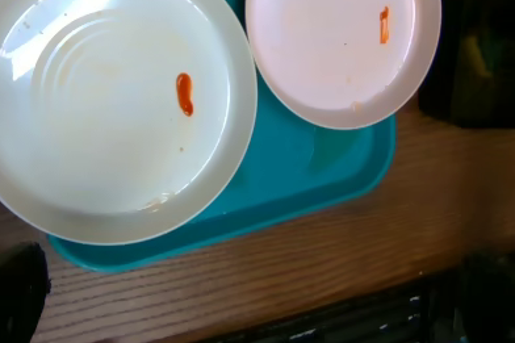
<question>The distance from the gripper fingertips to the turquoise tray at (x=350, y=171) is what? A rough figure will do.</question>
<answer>About 32 centimetres.</answer>
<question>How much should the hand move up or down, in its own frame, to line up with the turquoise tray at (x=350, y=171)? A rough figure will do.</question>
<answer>Down 15 centimetres.</answer>
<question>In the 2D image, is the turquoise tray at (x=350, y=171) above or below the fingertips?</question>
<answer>Above.</answer>
